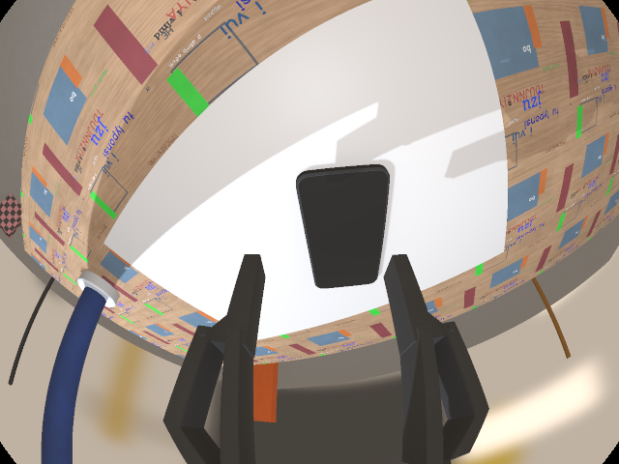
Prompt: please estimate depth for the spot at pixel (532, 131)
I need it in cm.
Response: about 12.9 cm

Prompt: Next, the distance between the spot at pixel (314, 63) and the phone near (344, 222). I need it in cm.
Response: about 12.5 cm

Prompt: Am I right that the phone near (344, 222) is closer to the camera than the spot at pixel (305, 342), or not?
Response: yes

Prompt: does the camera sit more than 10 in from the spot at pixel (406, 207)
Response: no

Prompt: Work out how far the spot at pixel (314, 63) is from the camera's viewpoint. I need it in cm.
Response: about 11.5 cm

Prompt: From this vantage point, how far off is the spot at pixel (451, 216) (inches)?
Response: about 7.8 in

